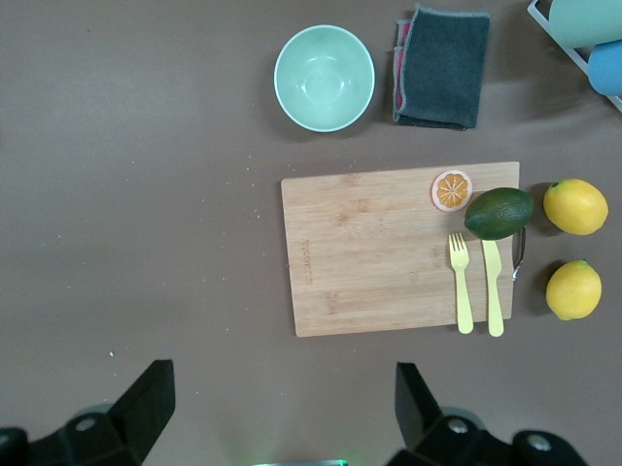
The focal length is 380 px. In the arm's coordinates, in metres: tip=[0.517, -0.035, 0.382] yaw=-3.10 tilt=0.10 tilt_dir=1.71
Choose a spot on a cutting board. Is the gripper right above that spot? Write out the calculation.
Cutting board: pixel (367, 251)
Going straight down, the gripper lands at: (300, 220)
Gap right in the image ≈ 0.096 m
Gap up in the image ≈ -0.047 m
Image right, in the arm's axes = (cos(yaw), sin(yaw)) = (cos(-3.10), sin(-3.10)) = (-0.999, -0.042)
Image up, in the arm's axes = (-sin(yaw), cos(yaw)) = (0.042, -0.999)
Move = gap right × image right + gap up × image up = 0.096 × (-0.999, -0.042) + (-0.047) × (0.042, -0.999) = (-0.098, 0.043) m
Goal = tip + move = (0.517, -0.035) + (-0.098, 0.043) = (0.419, 0.008) m
Length of the move = √((-0.098)² + 0.043²) = 0.107 m
Lined up (within 0.02 m)? 0.107 ≥ 0.02, so no
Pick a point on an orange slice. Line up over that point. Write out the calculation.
Orange slice: pixel (452, 186)
Going straight down, the gripper lands at: (300, 220)
Gap right in the image ≈ 0.210 m
Gap up in the image ≈ 0.046 m
Image right, in the arm's axes = (cos(yaw), sin(yaw)) = (cos(-3.10), sin(-3.10)) = (-0.999, -0.042)
Image up, in the arm's axes = (-sin(yaw), cos(yaw)) = (0.042, -0.999)
Move = gap right × image right + gap up × image up = 0.210 × (-0.999, -0.042) + 0.046 × (0.042, -0.999) = (-0.208, -0.055) m
Goal = tip + move = (0.517, -0.035) + (-0.208, -0.055) = (0.309, -0.090) m
Length of the move = √((-0.208)² + (-0.055)²) = 0.215 m
Lined up before moving (within 0.02 m)? 0.215 ≥ 0.02, so no
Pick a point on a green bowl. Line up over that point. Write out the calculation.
Green bowl: pixel (325, 78)
Going straight down, the gripper lands at: (300, 220)
Gap right in the image ≈ 0.035 m
Gap up in the image ≈ 0.188 m
Image right, in the arm's axes = (cos(yaw), sin(yaw)) = (cos(-3.10), sin(-3.10)) = (-0.999, -0.042)
Image up, in the arm's axes = (-sin(yaw), cos(yaw)) = (0.042, -0.999)
Move = gap right × image right + gap up × image up = 0.035 × (-0.999, -0.042) + 0.188 × (0.042, -0.999) = (-0.027, -0.189) m
Goal = tip + move = (0.517, -0.035) + (-0.027, -0.189) = (0.490, -0.224) m
Length of the move = √((-0.027)² + (-0.189)²) = 0.191 m
Lined up before moving (within 0.02 m)? 0.191 ≥ 0.02, so no
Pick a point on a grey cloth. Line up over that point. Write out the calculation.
Grey cloth: pixel (439, 75)
Going straight down, the gripper lands at: (300, 220)
Gap right in the image ≈ 0.181 m
Gap up in the image ≈ 0.190 m
Image right, in the arm's axes = (cos(yaw), sin(yaw)) = (cos(-3.10), sin(-3.10)) = (-0.999, -0.042)
Image up, in the arm's axes = (-sin(yaw), cos(yaw)) = (0.042, -0.999)
Move = gap right × image right + gap up × image up = 0.181 × (-0.999, -0.042) + 0.190 × (0.042, -0.999) = (-0.173, -0.197) m
Goal = tip + move = (0.517, -0.035) + (-0.173, -0.197) = (0.344, -0.232) m
Length of the move = √((-0.173)² + (-0.197)²) = 0.262 m
Lined up before moving (within 0.02 m)? 0.262 ≥ 0.02, so no
